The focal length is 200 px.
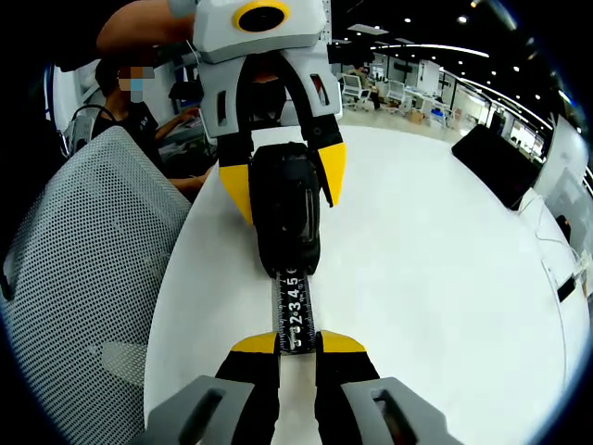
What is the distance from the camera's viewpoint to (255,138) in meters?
0.393

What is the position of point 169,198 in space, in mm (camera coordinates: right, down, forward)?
(-170, -47, 214)

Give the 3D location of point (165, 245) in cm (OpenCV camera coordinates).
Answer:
(-16.3, 1.3, 19.9)

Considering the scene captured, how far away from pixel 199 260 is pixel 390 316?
6.91 inches

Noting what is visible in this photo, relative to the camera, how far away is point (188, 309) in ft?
0.451

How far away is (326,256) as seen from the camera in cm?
17.0

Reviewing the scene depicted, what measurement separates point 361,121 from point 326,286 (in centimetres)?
294.6

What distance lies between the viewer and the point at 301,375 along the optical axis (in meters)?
0.106

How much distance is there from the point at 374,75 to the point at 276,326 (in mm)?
4742

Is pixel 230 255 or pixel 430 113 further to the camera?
pixel 430 113

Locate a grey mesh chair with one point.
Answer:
(82, 251)

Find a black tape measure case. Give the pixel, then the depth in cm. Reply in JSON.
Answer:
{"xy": [288, 209], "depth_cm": 11.7}

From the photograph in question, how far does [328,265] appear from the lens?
164 millimetres

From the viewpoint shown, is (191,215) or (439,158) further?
(439,158)

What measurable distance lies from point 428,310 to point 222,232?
0.688 ft

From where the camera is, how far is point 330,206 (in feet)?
0.500

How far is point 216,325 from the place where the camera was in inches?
5.10

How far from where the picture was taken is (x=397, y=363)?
105 millimetres

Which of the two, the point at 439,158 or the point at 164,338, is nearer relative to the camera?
the point at 164,338
